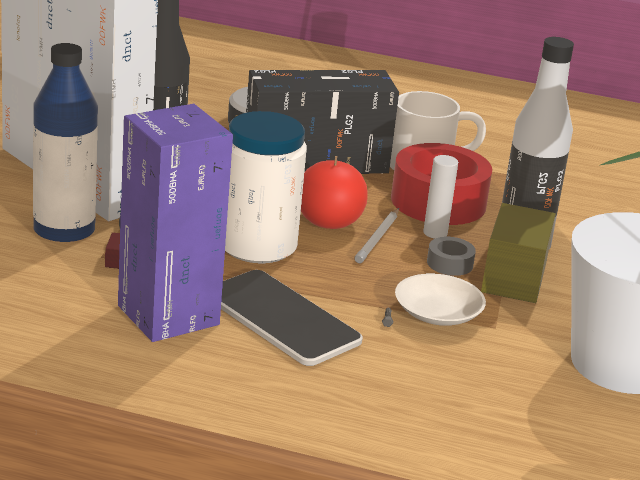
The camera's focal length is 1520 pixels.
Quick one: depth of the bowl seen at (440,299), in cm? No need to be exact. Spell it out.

one hundred fifty-two centimetres

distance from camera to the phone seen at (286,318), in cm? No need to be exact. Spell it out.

one hundred forty-five centimetres

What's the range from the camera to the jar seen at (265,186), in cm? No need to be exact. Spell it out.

one hundred fifty-one centimetres

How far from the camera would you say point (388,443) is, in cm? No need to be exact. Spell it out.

one hundred thirty-one centimetres

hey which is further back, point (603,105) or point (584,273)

point (603,105)

